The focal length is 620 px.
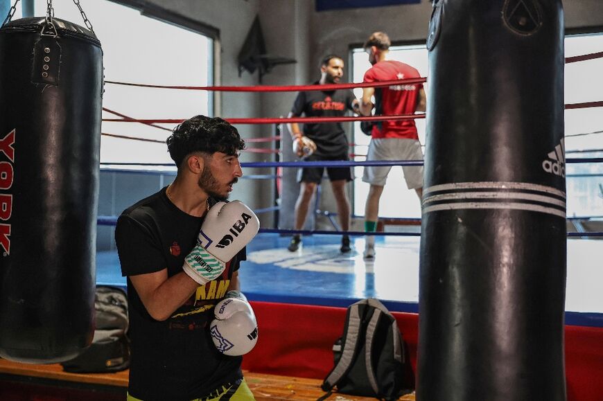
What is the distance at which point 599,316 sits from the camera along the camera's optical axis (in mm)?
2039

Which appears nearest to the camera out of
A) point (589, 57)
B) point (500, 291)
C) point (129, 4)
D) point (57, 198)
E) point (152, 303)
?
point (500, 291)

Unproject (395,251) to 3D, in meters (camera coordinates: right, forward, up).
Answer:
(0.68, 4.50, -0.37)

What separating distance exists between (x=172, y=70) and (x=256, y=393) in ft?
15.7

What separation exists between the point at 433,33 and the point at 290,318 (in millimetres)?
1497

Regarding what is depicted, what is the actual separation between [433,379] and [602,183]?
6.30 meters

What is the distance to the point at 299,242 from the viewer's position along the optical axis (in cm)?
444

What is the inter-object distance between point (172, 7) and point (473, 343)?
5.73 metres

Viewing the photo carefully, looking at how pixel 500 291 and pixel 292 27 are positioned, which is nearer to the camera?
pixel 500 291

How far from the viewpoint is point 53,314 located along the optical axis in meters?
1.81

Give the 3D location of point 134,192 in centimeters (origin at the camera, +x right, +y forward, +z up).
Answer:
(-153, 567, 7)

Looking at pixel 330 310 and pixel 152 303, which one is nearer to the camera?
pixel 152 303

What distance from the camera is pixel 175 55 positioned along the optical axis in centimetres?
643

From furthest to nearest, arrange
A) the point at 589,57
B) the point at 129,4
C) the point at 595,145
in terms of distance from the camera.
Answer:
the point at 595,145 > the point at 129,4 > the point at 589,57

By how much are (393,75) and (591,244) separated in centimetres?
247

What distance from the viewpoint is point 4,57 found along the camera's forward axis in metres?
1.82

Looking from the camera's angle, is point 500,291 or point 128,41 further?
point 128,41

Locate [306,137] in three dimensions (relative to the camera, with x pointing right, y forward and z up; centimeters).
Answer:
(3, 416, 42)

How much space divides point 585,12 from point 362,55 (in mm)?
2517

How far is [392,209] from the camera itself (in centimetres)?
747

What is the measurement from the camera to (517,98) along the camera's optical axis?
1.10 metres

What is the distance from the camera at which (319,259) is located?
12.7ft

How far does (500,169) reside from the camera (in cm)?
109
